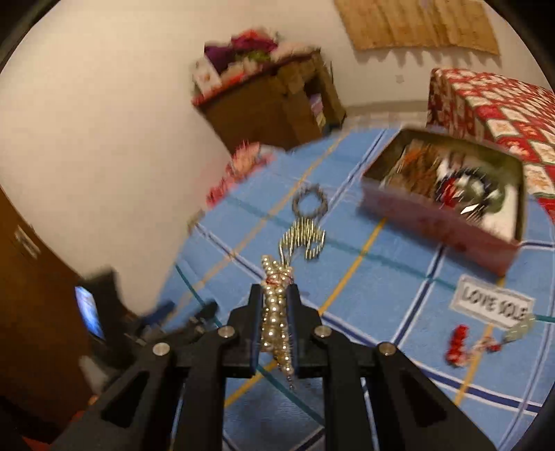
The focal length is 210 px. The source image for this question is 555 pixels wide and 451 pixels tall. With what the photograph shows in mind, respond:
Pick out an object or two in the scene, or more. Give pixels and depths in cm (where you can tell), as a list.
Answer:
- blue checked bedspread [382, 278]: 18.3 cm
- gold bead necklace [276, 319]
- small white rectangular tag [491, 306]
- green strand [305, 239]
- bed [364, 295]: 18.1 cm

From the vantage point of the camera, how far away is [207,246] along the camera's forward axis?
1.106ft

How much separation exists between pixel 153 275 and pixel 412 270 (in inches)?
48.68

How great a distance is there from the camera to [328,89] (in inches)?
58.80

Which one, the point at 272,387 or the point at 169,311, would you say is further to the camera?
the point at 169,311

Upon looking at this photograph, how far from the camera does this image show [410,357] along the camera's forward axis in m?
0.123

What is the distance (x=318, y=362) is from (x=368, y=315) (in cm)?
12.9

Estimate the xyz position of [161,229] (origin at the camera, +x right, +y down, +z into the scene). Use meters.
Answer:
(-0.629, -0.044, 1.110)

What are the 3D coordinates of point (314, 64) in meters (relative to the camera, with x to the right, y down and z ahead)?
(0.364, -1.439, 1.314)

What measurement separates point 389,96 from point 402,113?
0.708 ft

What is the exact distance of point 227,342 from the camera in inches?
2.75

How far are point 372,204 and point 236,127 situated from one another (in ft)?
4.135

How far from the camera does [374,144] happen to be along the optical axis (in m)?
0.319

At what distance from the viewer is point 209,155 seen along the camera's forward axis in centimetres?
133.5

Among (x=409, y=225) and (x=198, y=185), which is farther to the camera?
(x=198, y=185)

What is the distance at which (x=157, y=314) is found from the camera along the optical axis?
0.818 feet

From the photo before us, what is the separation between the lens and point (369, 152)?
1.018 ft

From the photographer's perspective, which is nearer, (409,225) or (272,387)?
(272,387)
